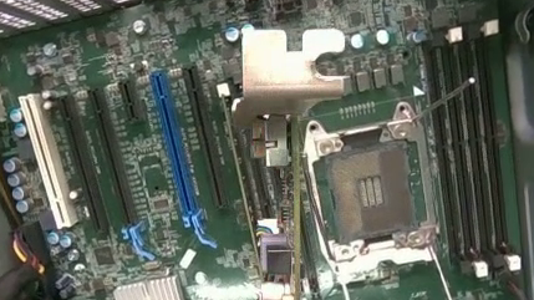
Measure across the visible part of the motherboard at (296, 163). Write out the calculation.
Physical size ≈ 31.8 cm
Opposite edges: (20, 212), (509, 126)
Size in the image = √((509 - 20)² + (212 - 126)²) = 497 px
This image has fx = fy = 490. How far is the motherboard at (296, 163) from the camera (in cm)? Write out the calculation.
Distance from the camera = focal length · physical size / size in the image = 490 · 31.8 / 497 = 31.4 cm
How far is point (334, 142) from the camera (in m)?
0.305
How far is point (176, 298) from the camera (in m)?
0.328
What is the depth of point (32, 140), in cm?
30.3
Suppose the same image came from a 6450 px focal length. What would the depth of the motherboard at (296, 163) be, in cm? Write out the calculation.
Distance from the camera = focal length · physical size / size in the image = 6450 · 31.8 / 497 = 412.7 cm
